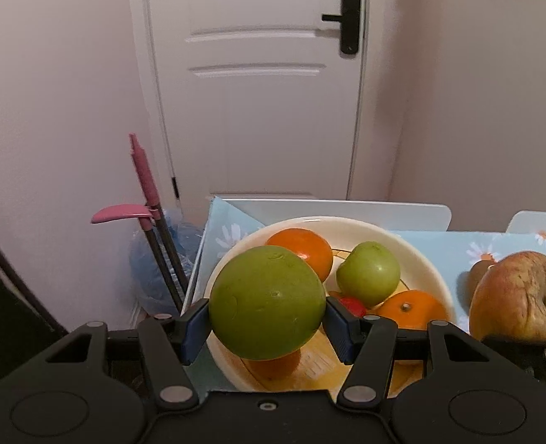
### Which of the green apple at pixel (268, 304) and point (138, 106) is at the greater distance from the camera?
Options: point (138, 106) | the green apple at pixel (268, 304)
point (138, 106)

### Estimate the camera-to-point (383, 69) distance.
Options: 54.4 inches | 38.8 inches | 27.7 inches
38.8 inches

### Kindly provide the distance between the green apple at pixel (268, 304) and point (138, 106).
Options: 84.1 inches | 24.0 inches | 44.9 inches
44.9 inches

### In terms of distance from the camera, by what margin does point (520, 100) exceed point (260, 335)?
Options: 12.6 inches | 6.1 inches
12.6 inches

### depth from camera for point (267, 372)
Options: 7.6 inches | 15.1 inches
7.6 inches

